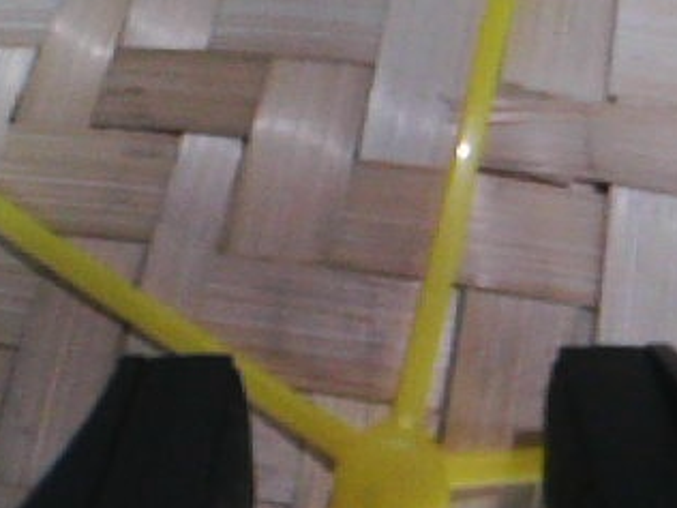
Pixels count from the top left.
Tell me the distance from the viewpoint to the point at 266,506. (Unit: cm)
approximately 13.2 cm
how far is the point at 208,376 from the point at 266,506 in real life
(Unit: cm)
approximately 3.0 cm
Of the point at 213,277 and the point at 208,376, is the latter farther from the camera?
no
